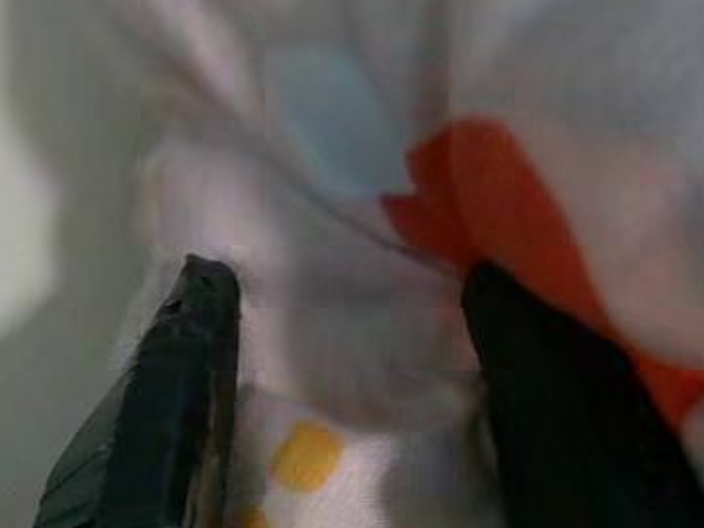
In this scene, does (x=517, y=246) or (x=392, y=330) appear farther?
(x=392, y=330)

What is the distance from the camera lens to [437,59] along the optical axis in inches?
3.25

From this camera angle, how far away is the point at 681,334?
0.070m

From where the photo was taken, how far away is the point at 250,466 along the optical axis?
95mm

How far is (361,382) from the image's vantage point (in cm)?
10.7

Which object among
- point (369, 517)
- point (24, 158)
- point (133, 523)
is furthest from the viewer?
point (24, 158)

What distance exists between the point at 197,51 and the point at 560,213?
0.210 ft

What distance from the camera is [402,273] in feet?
0.358

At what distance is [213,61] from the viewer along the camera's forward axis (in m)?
0.114

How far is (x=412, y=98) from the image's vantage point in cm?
9.1

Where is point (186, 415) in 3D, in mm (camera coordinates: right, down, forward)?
(-16, 14, 75)

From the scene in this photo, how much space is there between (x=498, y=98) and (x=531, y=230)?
1.3cm

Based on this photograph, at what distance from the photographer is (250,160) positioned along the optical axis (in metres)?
0.118

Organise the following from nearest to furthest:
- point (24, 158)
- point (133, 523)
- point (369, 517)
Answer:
point (133, 523) < point (369, 517) < point (24, 158)

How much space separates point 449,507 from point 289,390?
0.027 meters

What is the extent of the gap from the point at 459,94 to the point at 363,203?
31 millimetres

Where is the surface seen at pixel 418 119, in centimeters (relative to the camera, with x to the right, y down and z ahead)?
(0.7, -1.7, 9.2)

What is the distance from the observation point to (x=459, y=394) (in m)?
0.100

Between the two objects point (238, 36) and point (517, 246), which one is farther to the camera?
point (238, 36)

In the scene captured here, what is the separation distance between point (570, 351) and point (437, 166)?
0.027 m

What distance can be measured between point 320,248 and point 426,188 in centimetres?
2.1

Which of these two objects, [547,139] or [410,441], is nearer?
[547,139]

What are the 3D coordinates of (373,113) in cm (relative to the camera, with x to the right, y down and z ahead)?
(0.3, -1.8, 9.8)
